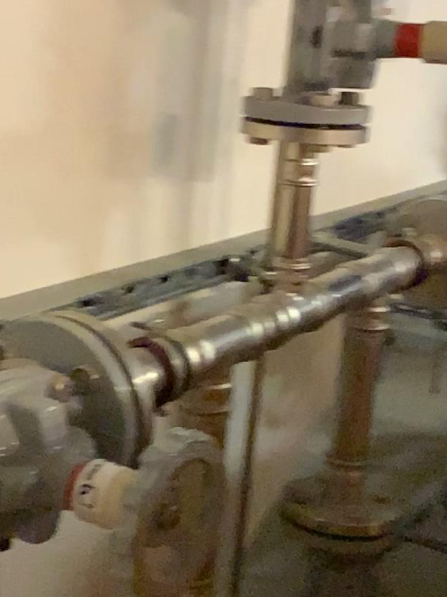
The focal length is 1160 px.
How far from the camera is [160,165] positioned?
53.8 inches

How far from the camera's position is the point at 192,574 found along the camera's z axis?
3.11ft

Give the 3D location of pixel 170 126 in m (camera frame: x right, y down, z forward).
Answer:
(-0.06, -0.20, 1.37)

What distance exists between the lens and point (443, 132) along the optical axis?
6.87ft

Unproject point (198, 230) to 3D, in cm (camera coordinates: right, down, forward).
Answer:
(-3, -9, 147)

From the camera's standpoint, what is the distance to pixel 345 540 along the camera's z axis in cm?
162

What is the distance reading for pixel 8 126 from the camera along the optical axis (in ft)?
3.71

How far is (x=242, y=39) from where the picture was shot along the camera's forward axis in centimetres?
148

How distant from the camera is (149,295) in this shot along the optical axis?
3.97 feet

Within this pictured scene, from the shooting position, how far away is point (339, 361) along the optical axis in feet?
6.04

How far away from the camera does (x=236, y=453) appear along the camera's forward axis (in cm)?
145

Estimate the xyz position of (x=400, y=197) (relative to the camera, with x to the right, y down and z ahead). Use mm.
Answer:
(277, -158, 1846)
